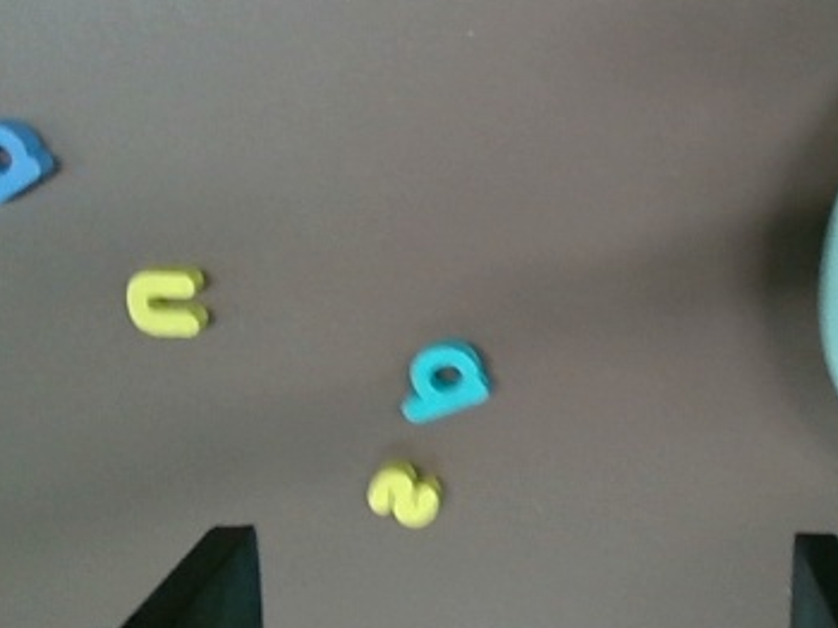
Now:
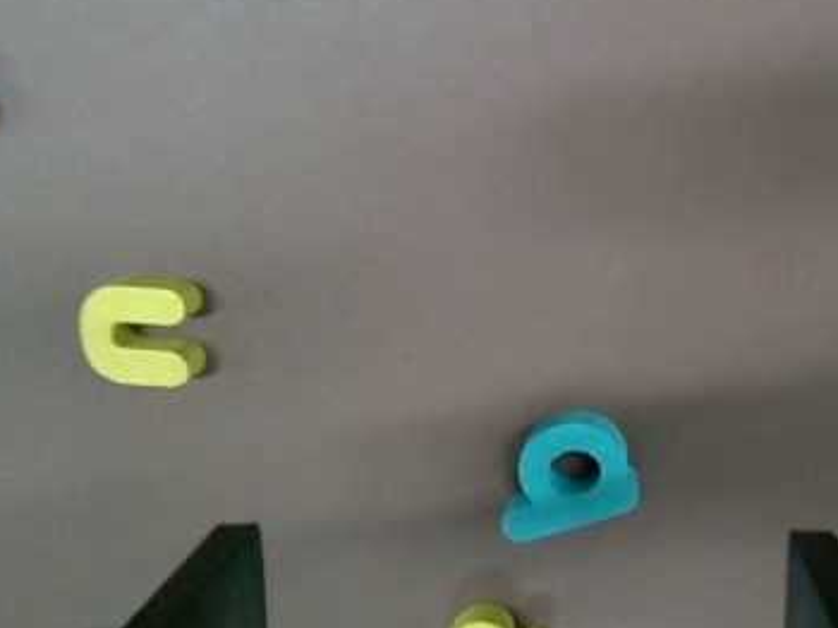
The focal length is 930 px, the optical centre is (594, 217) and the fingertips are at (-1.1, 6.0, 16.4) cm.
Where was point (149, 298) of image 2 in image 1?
[171, 281]
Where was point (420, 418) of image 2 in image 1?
[348, 346]
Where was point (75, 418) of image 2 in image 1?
[125, 360]
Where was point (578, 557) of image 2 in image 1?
[454, 429]
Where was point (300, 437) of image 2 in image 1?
[272, 363]
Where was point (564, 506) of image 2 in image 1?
[442, 399]
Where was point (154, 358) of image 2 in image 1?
[176, 319]
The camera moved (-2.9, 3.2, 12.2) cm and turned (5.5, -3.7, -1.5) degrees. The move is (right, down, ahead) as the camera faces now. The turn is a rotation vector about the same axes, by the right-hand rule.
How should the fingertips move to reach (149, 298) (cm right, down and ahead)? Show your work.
In image 1: (171, 281)
Lens distortion: small
With the camera's turn undone = (171, 281) rotated by (-5.5, 3.7, 1.5) degrees = (235, 358)
Shift in x = 235 − 149 = 86 px
Pixels from centre = 235 − 594 = -359 px
Depth = (focal length × move right − pixels from centre × move ahead) / shift = (930 × (-2.9) − (-359) × 12.2) / 86 = (-2697 − (-4379.8)) / 86 = 1682.8 / 86 = 19.6 cm
Right of the camera = (x − centre x) × depth / focal length = (149 − 594) × 19.6 / 930 = -9.4 cm
Down from the camera = (y − centre y) × depth / focal length = (298 − 217) × 19.6 / 930 = 1.7 cm
From the fingertips = (right, down, depth) − fingertips = (-9.4, 1.7, 19.6) − (-1.1, 6.0, 16.4) = (-8.3, -4.3, 3.2) cm
Between the fingers? no
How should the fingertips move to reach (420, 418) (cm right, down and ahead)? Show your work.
In image 1: (348, 346)
Lens distortion: small, but the shift is too small to rely on once the turn is undone
Depth ≈ 21.1 cm
Right of the camera = (x − centre x) × depth / focal length = (420 − 594) × 21.1 / 930 = -3.9 cm
Down from the camera = (y − centre y) × depth / focal length = (418 − 217) × 21.1 / 930 = 4.6 cm
From the fingertips = (right, down, depth) − fingertips = (-3.9, 4.6, 21.1) − (-1.1, 6.0, 16.4) = (-2.8, -1.4, 4.7) cm
Between the fingers? no
